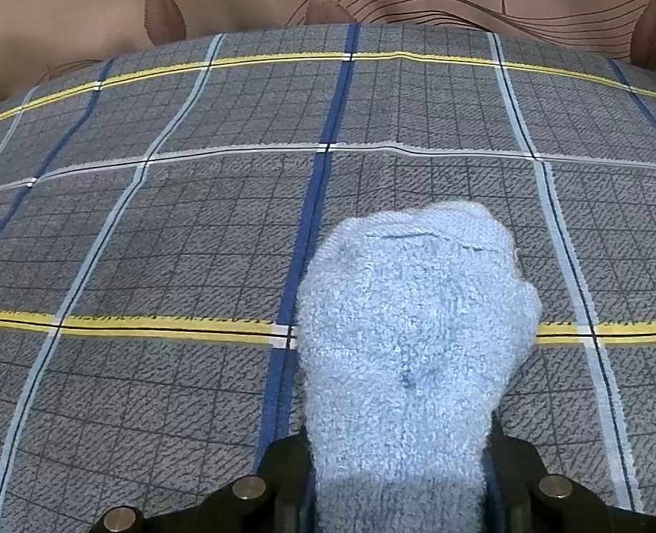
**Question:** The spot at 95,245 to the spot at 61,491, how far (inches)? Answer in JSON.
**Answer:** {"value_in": 4.5}

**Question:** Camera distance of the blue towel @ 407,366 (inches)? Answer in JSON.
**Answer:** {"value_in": 3.6}

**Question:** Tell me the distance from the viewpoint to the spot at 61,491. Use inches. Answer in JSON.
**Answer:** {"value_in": 4.4}

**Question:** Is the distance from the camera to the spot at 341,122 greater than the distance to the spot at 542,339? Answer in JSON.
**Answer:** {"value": true}

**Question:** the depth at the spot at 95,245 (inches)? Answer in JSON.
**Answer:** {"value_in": 7.5}

